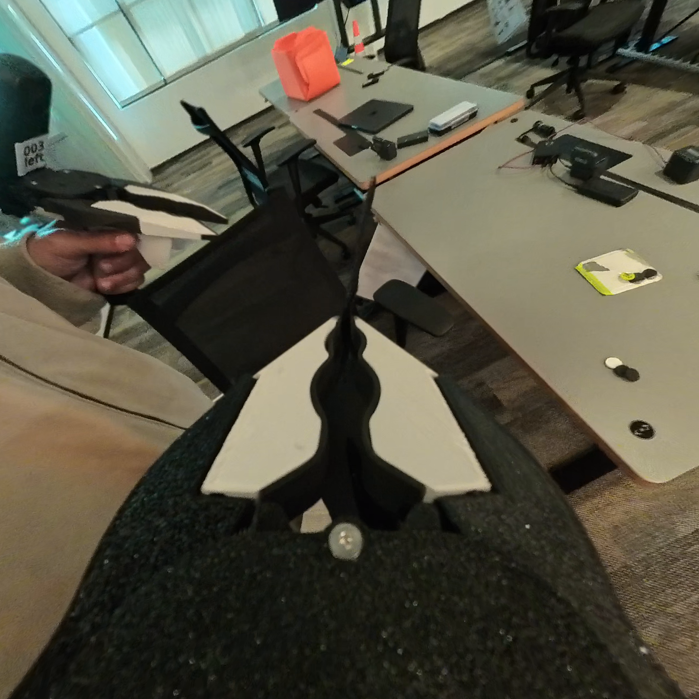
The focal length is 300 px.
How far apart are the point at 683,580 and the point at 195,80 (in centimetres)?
615.0

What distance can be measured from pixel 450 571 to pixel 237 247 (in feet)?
2.55

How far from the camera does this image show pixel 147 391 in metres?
0.30

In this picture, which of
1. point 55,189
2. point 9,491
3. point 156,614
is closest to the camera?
point 156,614

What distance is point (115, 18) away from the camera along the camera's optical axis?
11.688 feet

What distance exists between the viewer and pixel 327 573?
48 millimetres

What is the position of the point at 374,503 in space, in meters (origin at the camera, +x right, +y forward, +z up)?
(0.057, 0.670, -0.346)

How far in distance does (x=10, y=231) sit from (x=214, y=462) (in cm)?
382.1

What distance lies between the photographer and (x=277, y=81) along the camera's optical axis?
8.590 feet

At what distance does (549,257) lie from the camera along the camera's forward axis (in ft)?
2.57

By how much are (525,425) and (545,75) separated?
3371mm

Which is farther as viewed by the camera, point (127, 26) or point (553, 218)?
point (127, 26)

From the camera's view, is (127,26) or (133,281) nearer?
(133,281)

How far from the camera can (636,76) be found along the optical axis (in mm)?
2305

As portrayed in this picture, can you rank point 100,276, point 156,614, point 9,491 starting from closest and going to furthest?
point 156,614
point 9,491
point 100,276

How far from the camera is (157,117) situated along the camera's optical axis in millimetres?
4206

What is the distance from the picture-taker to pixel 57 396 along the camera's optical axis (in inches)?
9.04

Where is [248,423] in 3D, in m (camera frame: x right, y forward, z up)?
(-0.027, 0.079, -0.019)

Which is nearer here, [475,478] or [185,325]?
[475,478]

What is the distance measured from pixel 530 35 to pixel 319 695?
11.067 feet

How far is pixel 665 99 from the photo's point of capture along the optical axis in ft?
6.71

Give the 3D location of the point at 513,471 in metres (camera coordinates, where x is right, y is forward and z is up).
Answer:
(0.037, 0.067, -0.027)

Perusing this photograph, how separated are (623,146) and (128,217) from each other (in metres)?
1.35
